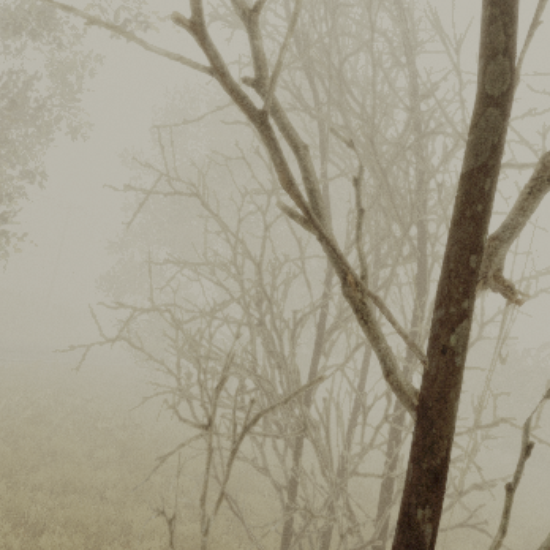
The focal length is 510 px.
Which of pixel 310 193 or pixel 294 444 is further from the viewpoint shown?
pixel 294 444

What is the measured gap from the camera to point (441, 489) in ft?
6.20

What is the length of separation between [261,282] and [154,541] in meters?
4.11

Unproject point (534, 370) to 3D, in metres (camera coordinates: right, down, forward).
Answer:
(10.30, 3.85, 22.64)

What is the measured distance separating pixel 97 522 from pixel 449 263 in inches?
285

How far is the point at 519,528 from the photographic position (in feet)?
46.7

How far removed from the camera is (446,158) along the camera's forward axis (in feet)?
19.3

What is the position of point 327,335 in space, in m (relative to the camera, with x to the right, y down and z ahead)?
(0.64, 0.80, 6.92)

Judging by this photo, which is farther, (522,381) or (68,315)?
(68,315)

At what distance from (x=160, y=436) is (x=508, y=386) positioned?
50.4 ft

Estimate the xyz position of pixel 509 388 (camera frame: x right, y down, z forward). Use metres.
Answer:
(9.54, 4.69, 23.15)

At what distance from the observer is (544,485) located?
2116 centimetres

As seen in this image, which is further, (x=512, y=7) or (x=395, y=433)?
(x=395, y=433)

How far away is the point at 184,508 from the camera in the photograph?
1019cm

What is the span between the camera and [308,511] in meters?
4.80

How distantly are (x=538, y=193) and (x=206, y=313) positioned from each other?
187 inches

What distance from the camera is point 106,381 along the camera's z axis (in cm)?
2193

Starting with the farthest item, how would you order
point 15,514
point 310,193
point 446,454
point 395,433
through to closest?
1. point 15,514
2. point 395,433
3. point 310,193
4. point 446,454

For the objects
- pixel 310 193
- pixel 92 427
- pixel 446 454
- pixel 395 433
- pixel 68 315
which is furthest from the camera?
pixel 68 315

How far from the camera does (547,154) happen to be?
6.50 feet

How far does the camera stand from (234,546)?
26.5 ft
